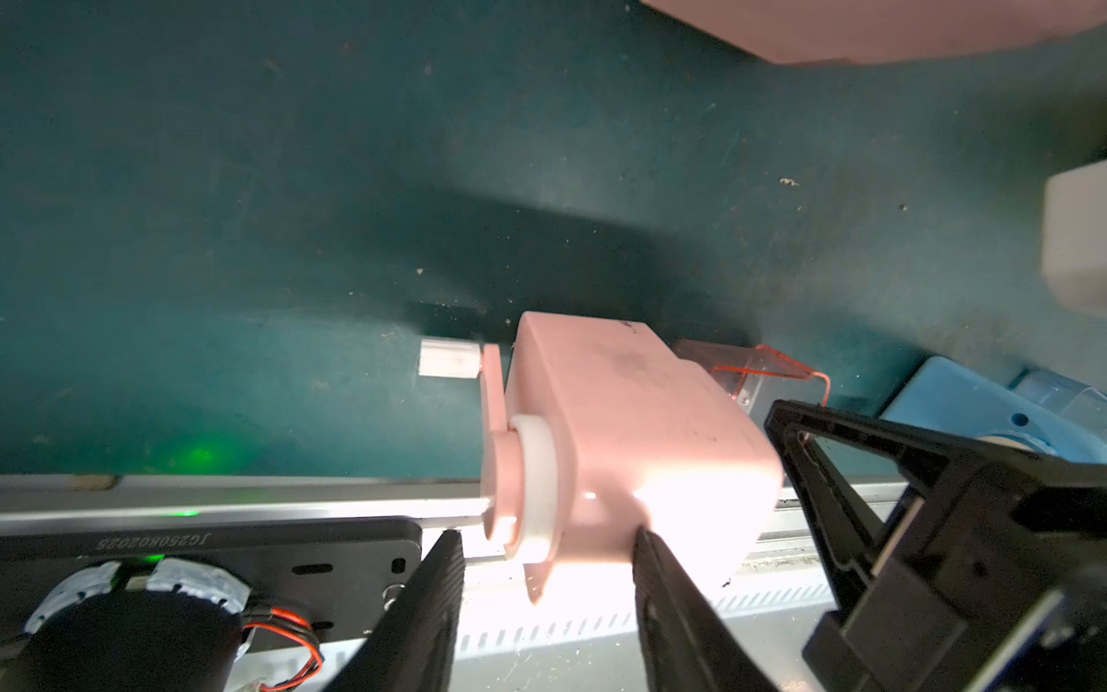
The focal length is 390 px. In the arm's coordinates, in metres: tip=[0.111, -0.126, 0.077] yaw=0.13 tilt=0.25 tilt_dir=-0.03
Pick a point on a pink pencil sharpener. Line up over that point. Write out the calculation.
Pink pencil sharpener: at (628, 430)
Where the gripper would land: (549, 557)
Error right in the image ~ 0.020 m
Error up in the image ~ 0.030 m
Image right, in the arm's axes = (cos(yaw), sin(yaw)) = (cos(0.13), sin(0.13)) = (0.992, 0.130)
Image up, in the arm's axes = (-sin(yaw), cos(yaw)) = (-0.130, 0.992)
Move = error right * image right + error up * image up = 0.020 * (0.992, 0.130) + 0.030 * (-0.130, 0.992) = (0.016, 0.032) m
Goal = tip + move = (0.111, -0.126) + (0.016, 0.032) = (0.127, -0.094) m
Length of the move = sqrt(0.016**2 + 0.032**2) = 0.036 m
Already lined up (within 0.02 m)? 0.036 >= 0.02, so no
